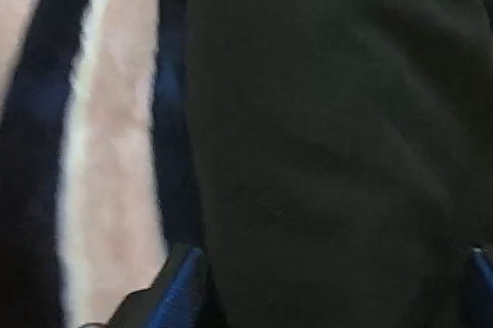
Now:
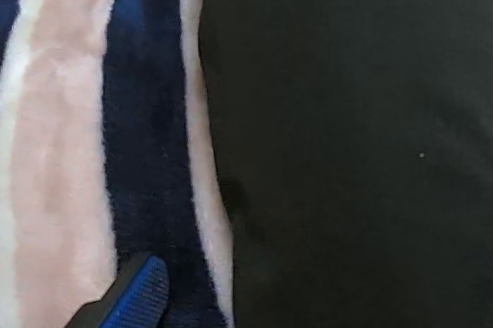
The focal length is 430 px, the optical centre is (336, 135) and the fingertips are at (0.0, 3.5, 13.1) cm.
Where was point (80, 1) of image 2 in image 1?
[123, 80]
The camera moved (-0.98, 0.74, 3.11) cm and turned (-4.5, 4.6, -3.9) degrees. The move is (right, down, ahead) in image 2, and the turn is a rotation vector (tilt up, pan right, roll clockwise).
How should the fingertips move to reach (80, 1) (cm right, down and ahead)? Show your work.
Match in image 1: (123, 80)
Lens distortion: too large to triangulate
Depth by eye: about 15.8 cm
Right of the camera: about -11.3 cm
Down from the camera: about -5.9 cm
From the fingertips = (right, down, depth) - fingertips = (-11.3, -5.9, 15.8) - (0.0, 3.5, 13.1) = (-11.3, -9.4, 2.7) cm
Between the fingers? no
